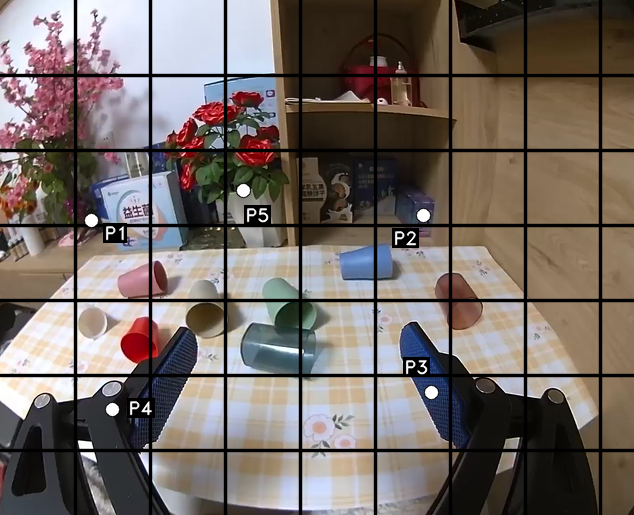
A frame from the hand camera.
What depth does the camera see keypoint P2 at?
0.781 m.
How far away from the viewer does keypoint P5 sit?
0.635 m.
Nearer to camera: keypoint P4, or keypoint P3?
Keypoint P4.
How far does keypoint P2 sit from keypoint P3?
0.768 m.
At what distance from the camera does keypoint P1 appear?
0.922 m.
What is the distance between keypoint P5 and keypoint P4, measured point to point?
0.625 m.
